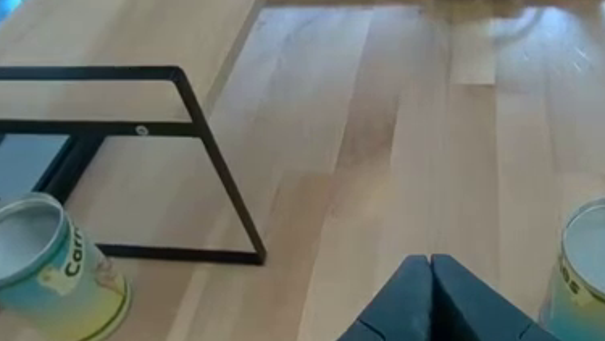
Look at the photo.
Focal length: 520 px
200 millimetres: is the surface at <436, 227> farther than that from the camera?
yes

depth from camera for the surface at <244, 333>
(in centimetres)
37.6

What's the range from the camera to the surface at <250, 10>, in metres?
0.384

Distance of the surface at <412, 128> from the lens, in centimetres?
48.0

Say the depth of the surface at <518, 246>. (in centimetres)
37.4

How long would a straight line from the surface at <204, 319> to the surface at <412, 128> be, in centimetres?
24.5

